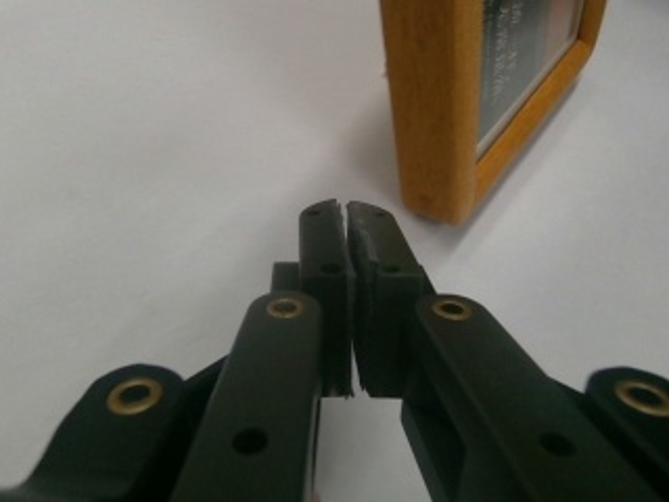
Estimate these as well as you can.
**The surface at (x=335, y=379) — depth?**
The camera is 0.083 meters from the surface at (x=335, y=379).

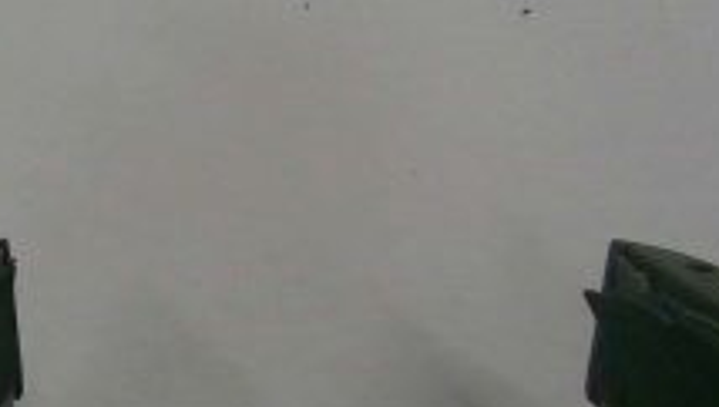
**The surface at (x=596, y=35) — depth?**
The camera is 0.175 meters from the surface at (x=596, y=35).

